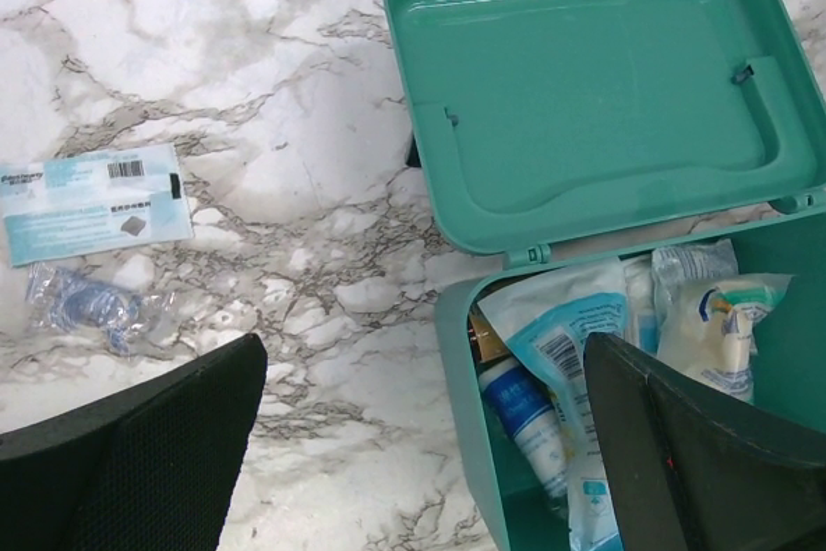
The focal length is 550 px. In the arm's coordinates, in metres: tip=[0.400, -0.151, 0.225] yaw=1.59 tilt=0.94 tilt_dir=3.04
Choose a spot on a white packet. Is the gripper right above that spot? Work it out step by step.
White packet: at (544, 315)
Where the gripper would land: (385, 325)
Error right in the image ≈ 0.081 m
Error up in the image ≈ 0.005 m
Image right, in the arm's axes = (cos(yaw), sin(yaw)) = (cos(1.59), sin(1.59)) = (-0.019, 1.000)
Image up, in the arm's axes = (-sin(yaw), cos(yaw)) = (-1.000, -0.019)
Move = error right × image right + error up × image up = 0.081 × (-0.019, 1.000) + 0.005 × (-1.000, -0.019) = (-0.007, 0.081) m
New position = tip + move = (0.400, -0.151) + (-0.007, 0.081) = (0.393, -0.070) m
Distance to move = √((-0.007)² + 0.081²) = 0.081 m
Lined up (within 0.02 m)? 0.081 ≥ 0.02, so no
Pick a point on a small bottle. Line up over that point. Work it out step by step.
Small bottle: at (528, 417)
Where the gripper would land: (385, 325)
Error right in the image ≈ 0.081 m
Error up in the image ≈ -0.055 m
Image right, in the arm's axes = (cos(yaw), sin(yaw)) = (cos(1.59), sin(1.59)) = (-0.019, 1.000)
Image up, in the arm's axes = (-sin(yaw), cos(yaw)) = (-1.000, -0.019)
Move = error right × image right + error up × image up = 0.081 × (-0.019, 1.000) + (-0.055) × (-1.000, -0.019) = (0.053, 0.082) m
New position = tip + move = (0.400, -0.151) + (0.053, 0.082) = (0.453, -0.069) m
Distance to move = √(0.053² + 0.082²) = 0.098 m
Lined up before moving (within 0.02 m)? 0.098 ≥ 0.02, so no
